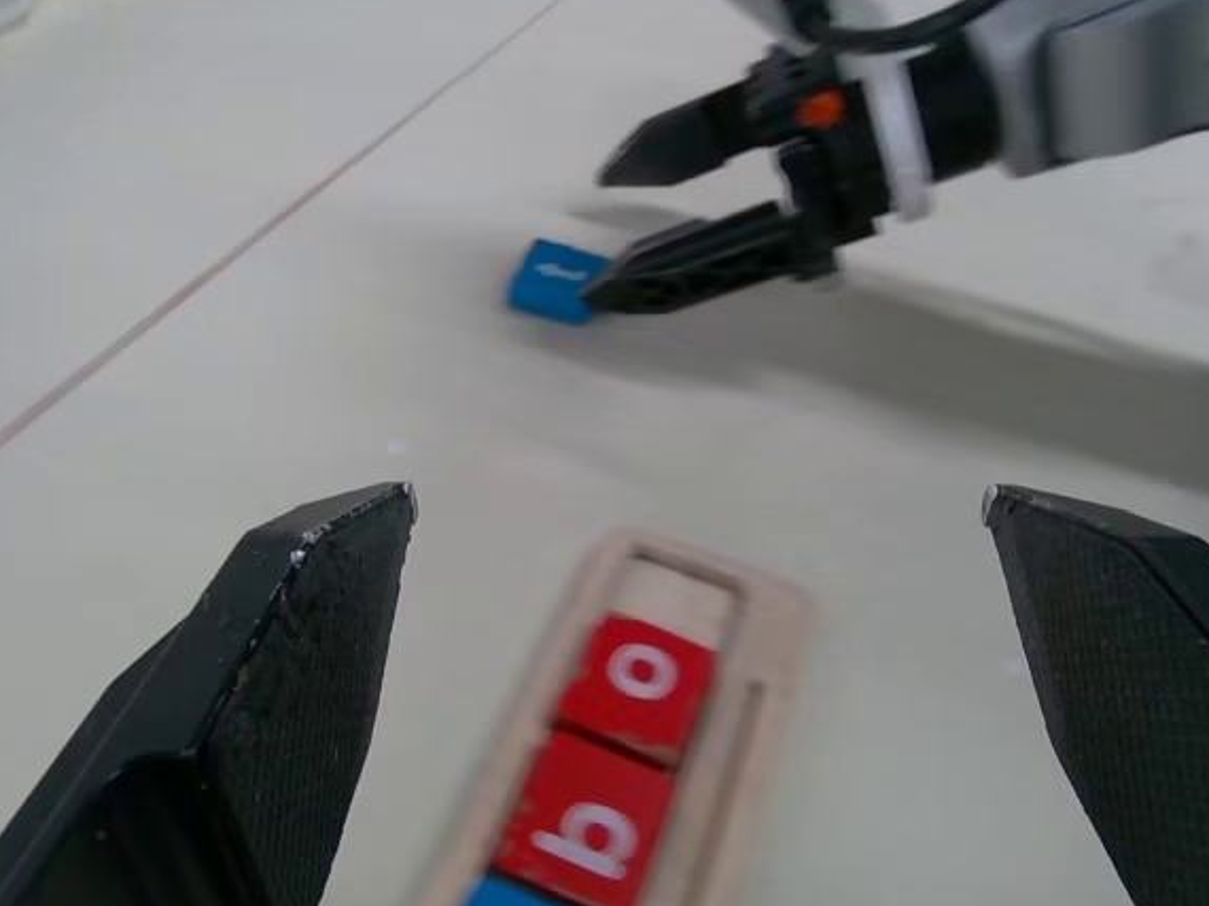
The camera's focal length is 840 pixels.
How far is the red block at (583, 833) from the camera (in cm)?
16.7
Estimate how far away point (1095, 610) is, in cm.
7.8
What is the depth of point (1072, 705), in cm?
8.3
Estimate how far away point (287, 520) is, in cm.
8.0
